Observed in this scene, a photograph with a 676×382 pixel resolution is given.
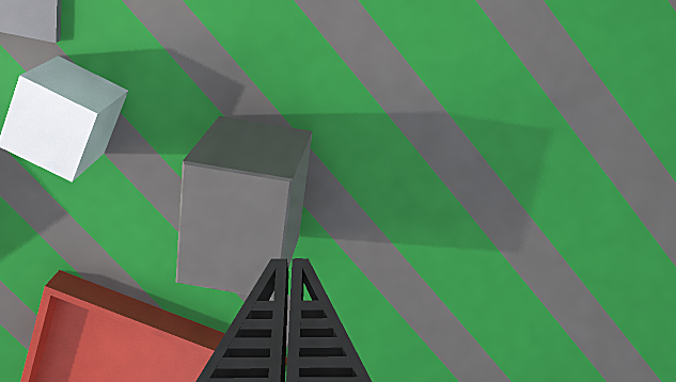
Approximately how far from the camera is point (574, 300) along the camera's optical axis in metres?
0.309

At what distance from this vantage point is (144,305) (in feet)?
1.081

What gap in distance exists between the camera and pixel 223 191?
0.814 feet

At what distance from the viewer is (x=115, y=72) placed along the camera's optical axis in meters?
0.289

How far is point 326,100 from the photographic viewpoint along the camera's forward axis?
0.285m

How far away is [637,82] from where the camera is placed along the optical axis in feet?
0.885

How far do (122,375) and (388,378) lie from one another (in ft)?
0.408

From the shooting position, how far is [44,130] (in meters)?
0.268

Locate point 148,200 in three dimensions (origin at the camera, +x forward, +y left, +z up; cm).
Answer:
(31.0, 8.0, -0.4)

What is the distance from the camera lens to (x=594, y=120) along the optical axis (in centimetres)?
27.7

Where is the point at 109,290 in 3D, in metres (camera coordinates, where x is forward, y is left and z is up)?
(0.329, 0.103, -0.045)

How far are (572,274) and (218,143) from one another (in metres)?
0.154

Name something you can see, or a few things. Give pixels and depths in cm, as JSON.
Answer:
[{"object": "tray", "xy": [108, 357], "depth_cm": 34.2}, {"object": "block", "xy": [61, 117], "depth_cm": 26.6}]
